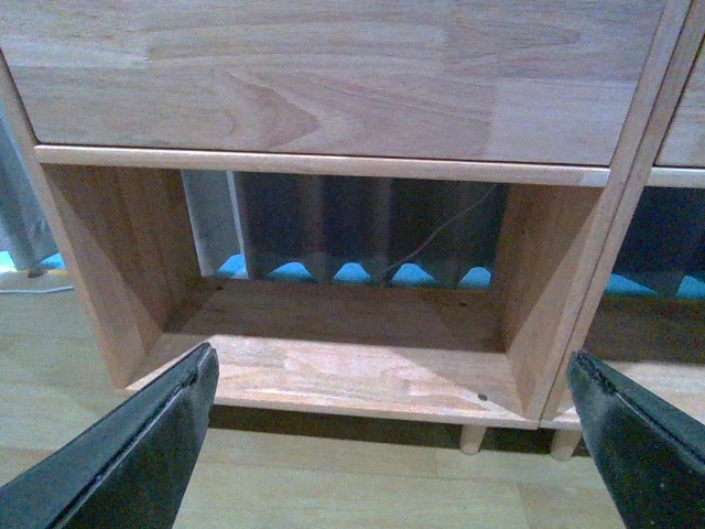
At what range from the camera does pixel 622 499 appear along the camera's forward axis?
0.274ft

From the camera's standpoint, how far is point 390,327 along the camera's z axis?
2.397 ft

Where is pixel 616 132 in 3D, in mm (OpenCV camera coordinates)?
(217, -114, 358)

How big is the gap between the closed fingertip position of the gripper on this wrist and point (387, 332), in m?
0.624

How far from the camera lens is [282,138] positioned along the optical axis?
38.6cm

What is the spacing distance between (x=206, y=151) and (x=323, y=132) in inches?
4.39

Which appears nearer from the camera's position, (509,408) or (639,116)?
(639,116)

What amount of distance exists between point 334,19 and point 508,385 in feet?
1.701

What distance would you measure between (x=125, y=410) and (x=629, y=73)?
404 mm

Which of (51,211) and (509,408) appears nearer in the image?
(51,211)

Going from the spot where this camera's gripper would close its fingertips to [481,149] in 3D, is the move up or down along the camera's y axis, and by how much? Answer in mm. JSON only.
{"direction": "up", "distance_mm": 125}

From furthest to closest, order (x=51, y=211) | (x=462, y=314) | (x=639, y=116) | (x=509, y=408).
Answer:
(x=462, y=314) → (x=509, y=408) → (x=51, y=211) → (x=639, y=116)

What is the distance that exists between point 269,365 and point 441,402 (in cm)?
25.8

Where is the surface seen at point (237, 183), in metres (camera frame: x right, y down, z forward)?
(-0.208, -0.158, 0.797)

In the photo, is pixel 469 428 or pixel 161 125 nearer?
pixel 161 125

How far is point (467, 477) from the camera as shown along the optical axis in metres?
0.664

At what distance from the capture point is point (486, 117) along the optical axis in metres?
0.360

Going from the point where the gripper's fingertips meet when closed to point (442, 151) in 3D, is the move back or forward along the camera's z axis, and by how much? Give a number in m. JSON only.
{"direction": "forward", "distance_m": 0.277}

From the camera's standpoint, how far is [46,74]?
37.8 cm

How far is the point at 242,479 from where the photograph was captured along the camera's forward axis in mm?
656

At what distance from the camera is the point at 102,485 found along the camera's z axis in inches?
2.47

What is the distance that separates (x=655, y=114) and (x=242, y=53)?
336mm

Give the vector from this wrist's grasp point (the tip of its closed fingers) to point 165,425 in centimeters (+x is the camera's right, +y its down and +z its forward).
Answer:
(-4.2, 0.6, -2.4)

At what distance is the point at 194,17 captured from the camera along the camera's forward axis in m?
0.346

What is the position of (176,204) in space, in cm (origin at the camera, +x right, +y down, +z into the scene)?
(-28.3, -10.7, 70.6)

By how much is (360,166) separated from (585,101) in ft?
0.619

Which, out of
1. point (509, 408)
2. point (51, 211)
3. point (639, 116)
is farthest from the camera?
point (509, 408)
